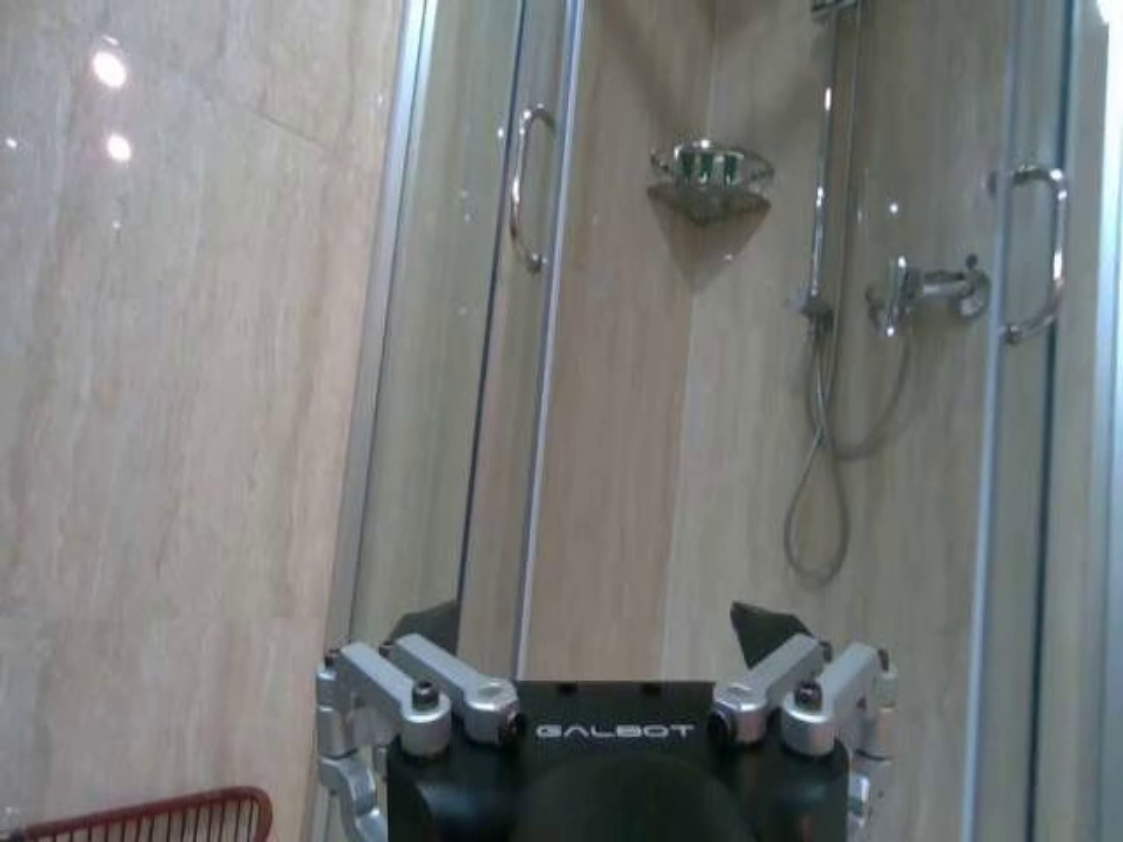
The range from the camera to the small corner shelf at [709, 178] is 142.3 cm.
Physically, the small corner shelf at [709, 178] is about 27.5 cm in length.
